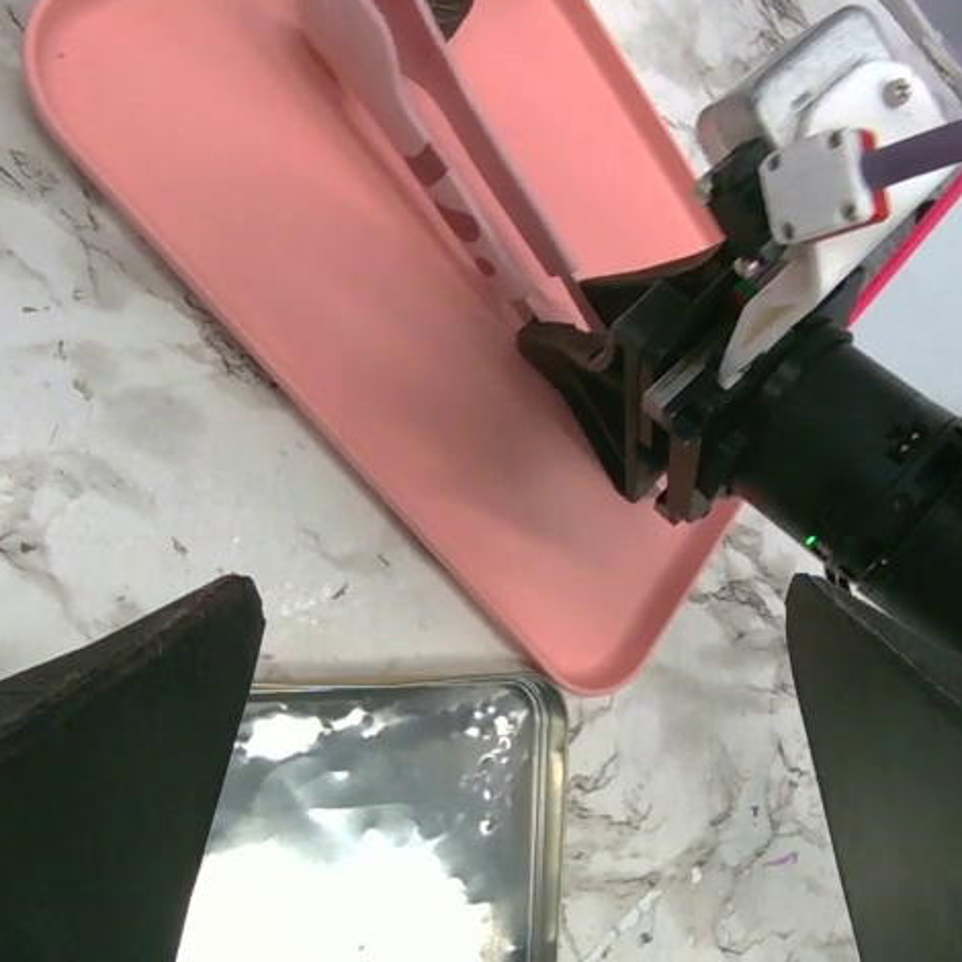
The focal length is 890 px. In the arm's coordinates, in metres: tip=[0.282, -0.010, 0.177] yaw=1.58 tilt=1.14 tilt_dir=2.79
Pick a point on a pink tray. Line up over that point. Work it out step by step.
Pink tray: pixel (195, 111)
Going straight down, the gripper lands at: (213, 602)
Gap right in the picture ≈ -0.016 m
Gap up in the picture ≈ 0.156 m
Picture right, in the arm's axes = (cos(yaw), sin(yaw)) = (cos(1.58), sin(1.58)) = (-0.009, 1.000)
Picture up, in the arm's axes = (-sin(yaw), cos(yaw)) = (-1.000, -0.009)
Move = gap right × picture right + gap up × picture up = -0.016 × (-0.009, 1.000) + 0.156 × (-1.000, -0.009) = (-0.156, -0.017) m
Goal = tip + move = (0.282, -0.010) + (-0.156, -0.017) = (0.126, -0.027) m
Distance to move = √((-0.156)² + (-0.017)²) = 0.157 m
Lined up before moving (within 0.02 m)? 0.157 ≥ 0.02, so no
